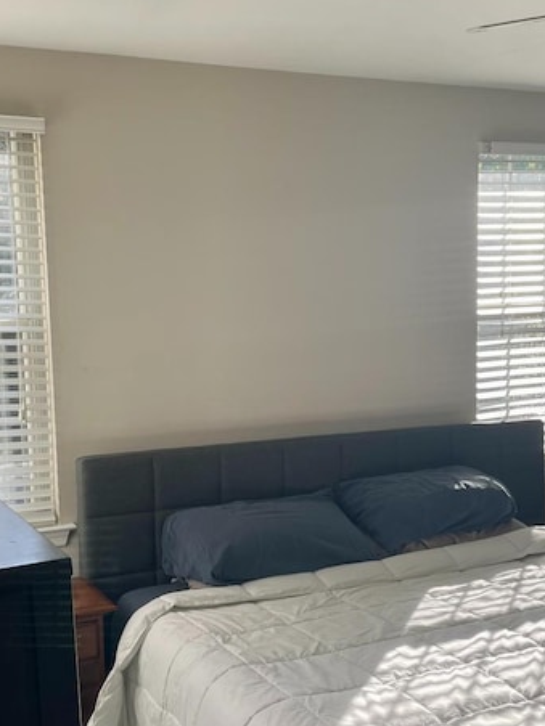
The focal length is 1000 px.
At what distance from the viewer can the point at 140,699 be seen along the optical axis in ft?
9.31

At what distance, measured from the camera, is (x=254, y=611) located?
115 inches

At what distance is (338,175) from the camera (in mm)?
3871

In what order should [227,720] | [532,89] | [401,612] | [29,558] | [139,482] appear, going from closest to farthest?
[29,558] < [227,720] < [401,612] < [139,482] < [532,89]

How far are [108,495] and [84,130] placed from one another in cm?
124

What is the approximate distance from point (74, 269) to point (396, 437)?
1400 millimetres

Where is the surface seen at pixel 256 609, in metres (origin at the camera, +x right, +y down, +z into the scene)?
(-0.05, 0.74, 2.92)

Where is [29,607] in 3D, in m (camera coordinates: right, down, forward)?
(-0.31, 0.31, 1.24)

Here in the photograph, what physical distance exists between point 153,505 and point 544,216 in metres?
2.15

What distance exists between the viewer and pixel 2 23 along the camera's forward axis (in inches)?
118

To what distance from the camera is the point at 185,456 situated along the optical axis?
3524mm

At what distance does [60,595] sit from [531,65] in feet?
10.1

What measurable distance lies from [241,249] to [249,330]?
297mm

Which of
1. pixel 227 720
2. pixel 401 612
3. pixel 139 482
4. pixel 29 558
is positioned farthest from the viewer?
pixel 139 482

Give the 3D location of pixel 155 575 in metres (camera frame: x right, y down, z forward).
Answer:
(-0.41, 0.75, 3.48)

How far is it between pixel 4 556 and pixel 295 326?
2613 millimetres

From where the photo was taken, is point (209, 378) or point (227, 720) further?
point (209, 378)

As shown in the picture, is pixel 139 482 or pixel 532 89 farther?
pixel 532 89

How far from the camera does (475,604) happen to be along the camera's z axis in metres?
2.93

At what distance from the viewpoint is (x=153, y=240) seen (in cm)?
355

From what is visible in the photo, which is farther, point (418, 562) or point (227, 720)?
point (418, 562)

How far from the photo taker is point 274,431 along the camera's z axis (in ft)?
12.4

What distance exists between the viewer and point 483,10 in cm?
296
